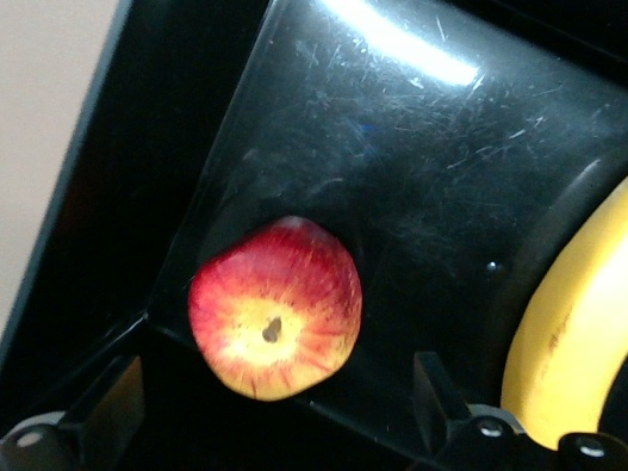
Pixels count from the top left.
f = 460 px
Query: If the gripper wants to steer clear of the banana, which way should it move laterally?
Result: Left
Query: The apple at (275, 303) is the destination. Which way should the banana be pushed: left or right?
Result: Left
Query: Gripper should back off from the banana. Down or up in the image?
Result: Down
